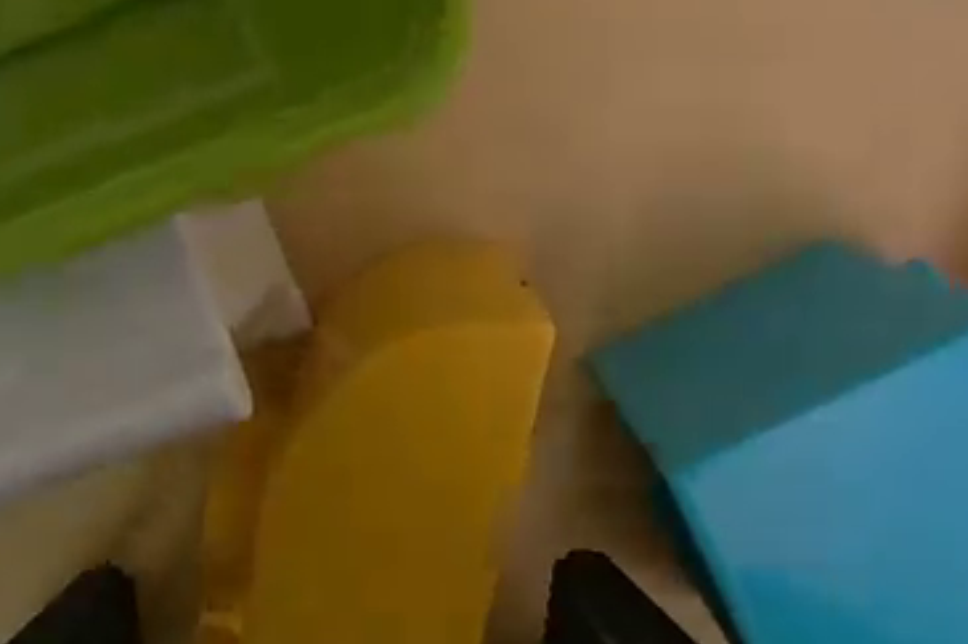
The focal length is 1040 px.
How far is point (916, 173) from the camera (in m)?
0.10
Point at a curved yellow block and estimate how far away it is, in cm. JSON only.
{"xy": [385, 523], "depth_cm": 8.2}
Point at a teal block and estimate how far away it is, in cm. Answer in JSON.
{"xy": [863, 483], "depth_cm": 8.0}
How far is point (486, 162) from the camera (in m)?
0.11
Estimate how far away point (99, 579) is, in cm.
8.6
